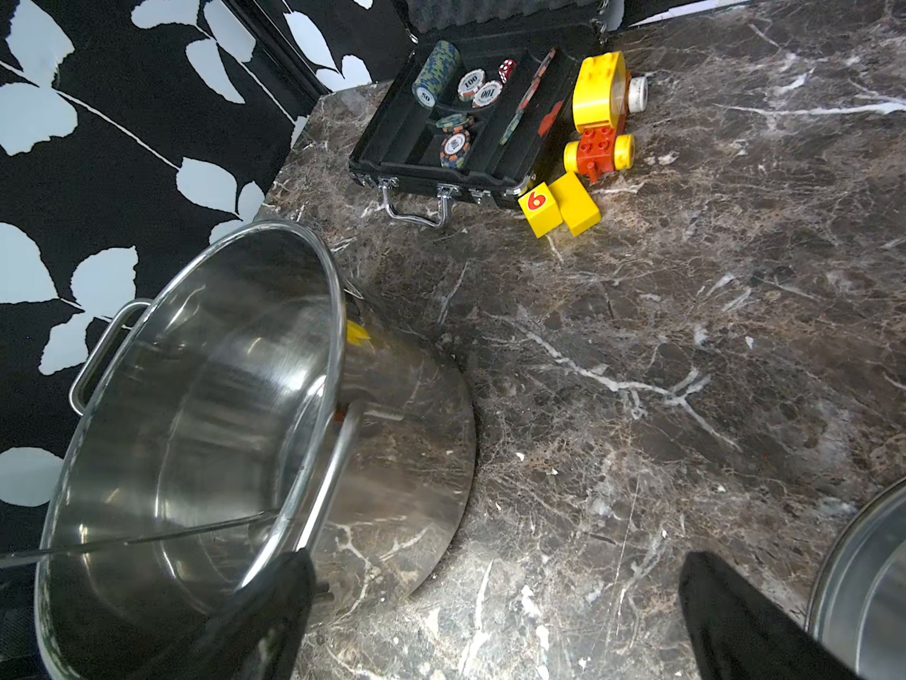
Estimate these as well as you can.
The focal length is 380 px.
1. how much distance between gripper fingers and the big round steel pot at (268, 402)
A. 148.4 centimeters
B. 35.3 centimeters
C. 72.4 centimeters
B. 35.3 centimeters
